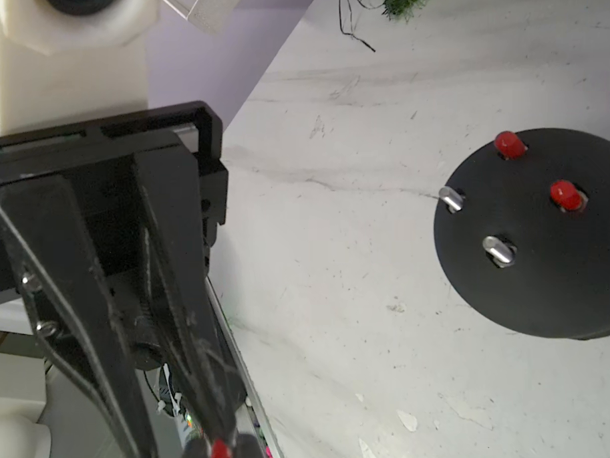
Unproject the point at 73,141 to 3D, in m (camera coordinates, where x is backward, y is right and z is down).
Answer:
(-0.135, -0.076, -0.027)

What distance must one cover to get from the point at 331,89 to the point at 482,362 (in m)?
0.341

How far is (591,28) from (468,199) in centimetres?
21.5

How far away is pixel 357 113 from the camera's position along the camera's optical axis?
535 millimetres

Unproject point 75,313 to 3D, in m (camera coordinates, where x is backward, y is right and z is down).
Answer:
(-0.108, -0.059, 0.020)

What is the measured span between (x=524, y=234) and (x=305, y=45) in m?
0.461

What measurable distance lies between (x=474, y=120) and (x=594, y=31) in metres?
0.100

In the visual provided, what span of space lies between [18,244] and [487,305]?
0.862 ft

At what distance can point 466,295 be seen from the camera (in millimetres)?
305

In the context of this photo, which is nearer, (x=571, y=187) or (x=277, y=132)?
(x=571, y=187)

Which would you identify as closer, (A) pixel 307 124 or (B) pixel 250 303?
(B) pixel 250 303

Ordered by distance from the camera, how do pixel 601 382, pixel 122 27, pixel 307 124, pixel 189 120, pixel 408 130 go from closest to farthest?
pixel 122 27, pixel 189 120, pixel 601 382, pixel 408 130, pixel 307 124

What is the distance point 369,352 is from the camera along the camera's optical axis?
432 millimetres

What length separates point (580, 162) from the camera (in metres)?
0.271

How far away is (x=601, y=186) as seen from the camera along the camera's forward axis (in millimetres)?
265

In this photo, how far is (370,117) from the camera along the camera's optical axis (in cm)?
52.0

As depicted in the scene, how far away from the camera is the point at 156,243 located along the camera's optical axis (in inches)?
5.07

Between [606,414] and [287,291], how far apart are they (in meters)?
0.282

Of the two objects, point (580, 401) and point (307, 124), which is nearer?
point (580, 401)

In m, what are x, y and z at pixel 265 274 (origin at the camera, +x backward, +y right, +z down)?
(-0.549, -0.052, 0.050)

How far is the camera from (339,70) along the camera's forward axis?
1.902 feet

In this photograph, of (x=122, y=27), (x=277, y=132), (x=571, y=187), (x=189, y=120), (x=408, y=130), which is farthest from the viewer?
(x=277, y=132)

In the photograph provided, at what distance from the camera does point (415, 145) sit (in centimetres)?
47.2
